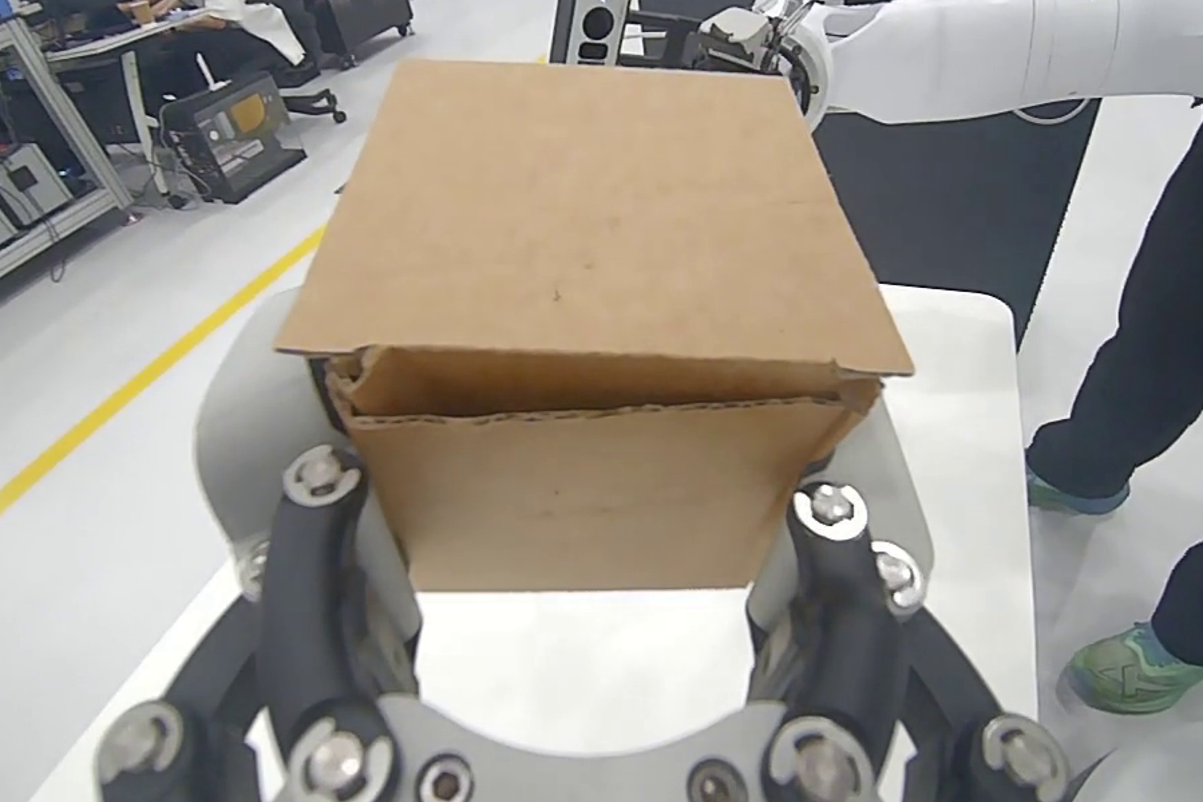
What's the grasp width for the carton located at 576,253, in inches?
3.3 in
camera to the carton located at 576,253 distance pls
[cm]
9.5 cm
